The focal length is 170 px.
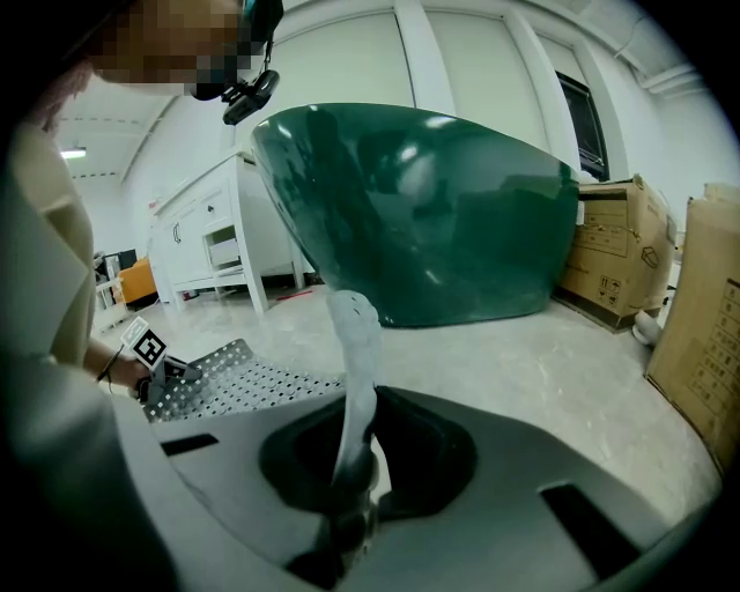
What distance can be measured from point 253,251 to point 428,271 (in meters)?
0.779

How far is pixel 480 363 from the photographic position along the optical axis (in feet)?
1.172

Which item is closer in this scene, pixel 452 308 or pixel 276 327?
pixel 452 308

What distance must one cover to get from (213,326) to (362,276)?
0.779m

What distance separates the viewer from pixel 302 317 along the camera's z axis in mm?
695

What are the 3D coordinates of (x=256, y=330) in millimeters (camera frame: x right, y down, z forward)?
(-452, 121, 605)

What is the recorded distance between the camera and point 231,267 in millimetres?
718

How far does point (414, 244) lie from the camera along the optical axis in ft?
1.335

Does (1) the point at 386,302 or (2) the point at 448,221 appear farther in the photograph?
(1) the point at 386,302

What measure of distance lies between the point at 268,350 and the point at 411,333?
0.435 metres

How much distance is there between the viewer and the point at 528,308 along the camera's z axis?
495 millimetres

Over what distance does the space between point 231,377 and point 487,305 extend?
2.451ft

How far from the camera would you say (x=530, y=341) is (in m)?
0.390

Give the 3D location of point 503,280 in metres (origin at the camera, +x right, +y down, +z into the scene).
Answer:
(0.387, -0.055, 0.442)

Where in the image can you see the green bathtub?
(439, 208)

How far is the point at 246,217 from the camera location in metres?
0.658

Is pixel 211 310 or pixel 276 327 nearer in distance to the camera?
pixel 276 327

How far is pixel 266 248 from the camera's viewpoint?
82.4cm
